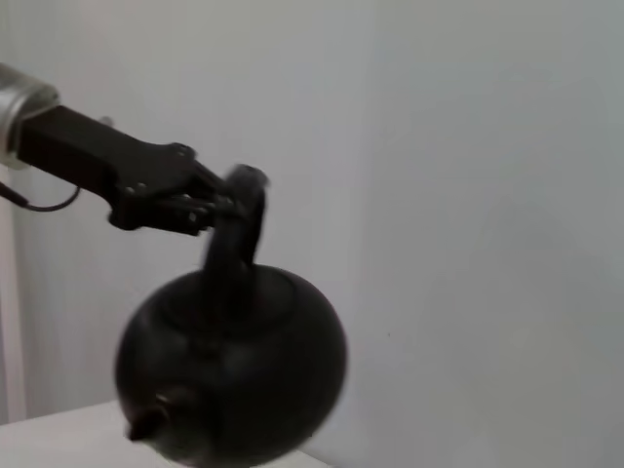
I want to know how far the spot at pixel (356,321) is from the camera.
Roughly 597 mm.

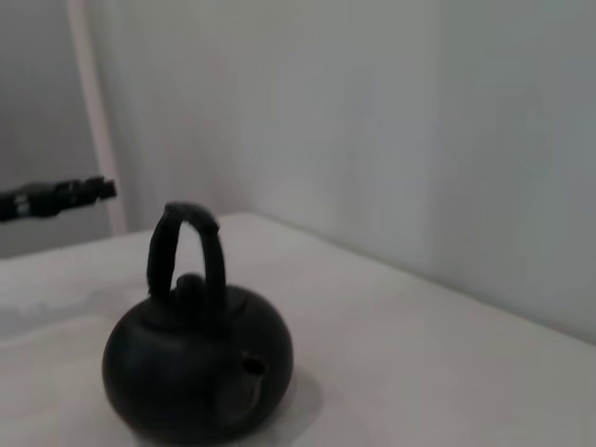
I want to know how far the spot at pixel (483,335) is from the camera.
Roughly 482 mm.

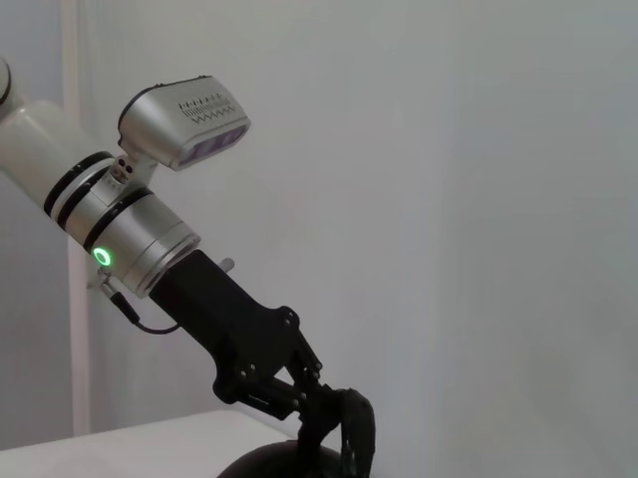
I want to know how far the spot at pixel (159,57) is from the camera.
Roughly 1022 mm.

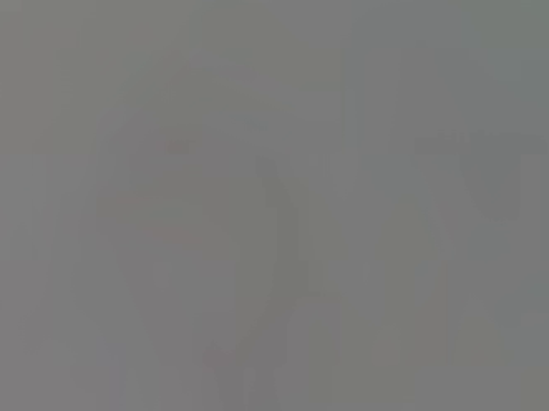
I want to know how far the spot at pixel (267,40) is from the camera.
Roughly 394 mm.

